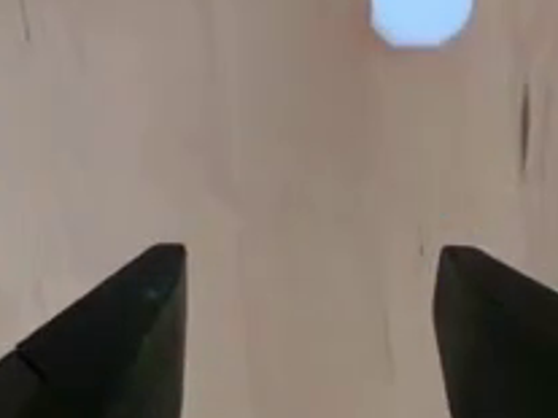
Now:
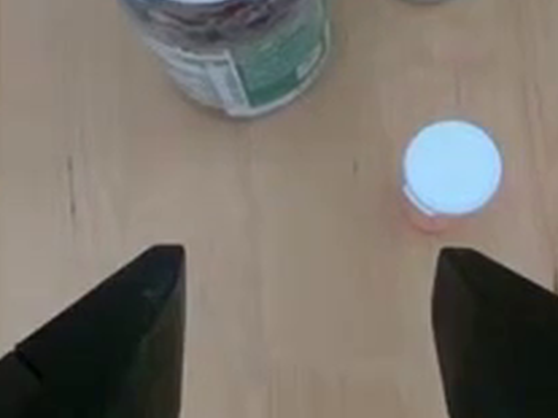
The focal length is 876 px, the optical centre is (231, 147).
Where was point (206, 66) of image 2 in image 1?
out of view
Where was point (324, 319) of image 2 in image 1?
[292, 140]
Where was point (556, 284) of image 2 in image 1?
[525, 98]
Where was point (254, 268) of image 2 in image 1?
[219, 91]
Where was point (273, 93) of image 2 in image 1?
out of view
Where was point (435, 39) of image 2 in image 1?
out of view
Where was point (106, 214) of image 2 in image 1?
[63, 40]
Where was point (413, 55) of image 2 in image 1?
out of view
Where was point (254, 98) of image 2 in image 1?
out of view
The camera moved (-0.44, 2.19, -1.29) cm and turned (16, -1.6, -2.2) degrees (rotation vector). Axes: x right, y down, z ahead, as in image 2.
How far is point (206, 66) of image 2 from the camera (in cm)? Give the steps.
In image 1: out of view, so can't triangulate
Depth ≈ 25.4 cm
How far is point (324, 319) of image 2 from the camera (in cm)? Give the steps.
In image 1: (292, 140)
Lens distortion: small
Corrected for the turn = (292, 140) rotated by (-16, 1.6, 2.2) degrees = (315, 394)
Shift in y = 394 − 319 = 75 px
Pixels from centre = 394 − 147 = 247 px
Depth = (focal length × move down − pixels from centre × move ahead) / shift = (876 × 2.19 − 247 × (-1.29)) / 75 = (1918.44 − (-318.63)) / 75 = 2237.07 / 75 = 29.8 cm
